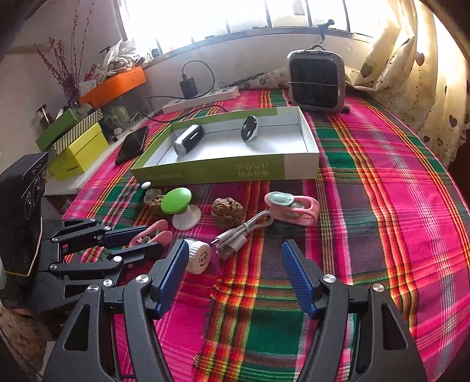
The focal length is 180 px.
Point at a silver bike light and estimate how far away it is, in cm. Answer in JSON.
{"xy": [188, 143], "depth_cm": 27.7}
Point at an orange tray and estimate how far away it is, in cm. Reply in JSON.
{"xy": [115, 85], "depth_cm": 41.9}
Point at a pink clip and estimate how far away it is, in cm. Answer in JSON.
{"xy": [292, 207], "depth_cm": 14.7}
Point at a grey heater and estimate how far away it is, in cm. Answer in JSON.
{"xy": [315, 84], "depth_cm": 26.6}
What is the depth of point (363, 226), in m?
0.134
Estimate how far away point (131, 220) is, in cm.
20.8
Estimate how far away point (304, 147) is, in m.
0.231
